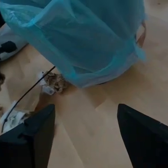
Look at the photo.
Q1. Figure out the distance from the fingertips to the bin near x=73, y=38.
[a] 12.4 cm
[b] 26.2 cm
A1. a

